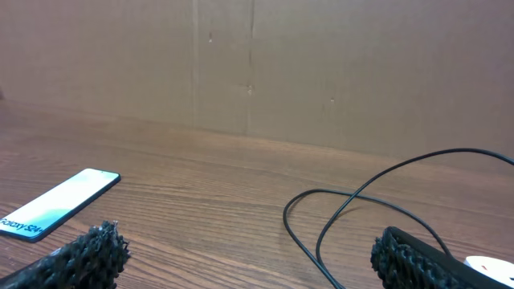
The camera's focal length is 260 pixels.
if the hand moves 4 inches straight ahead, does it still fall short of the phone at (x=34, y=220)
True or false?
True.
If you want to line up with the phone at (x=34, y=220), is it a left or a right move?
Left.
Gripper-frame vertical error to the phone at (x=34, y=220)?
6.6 inches down.
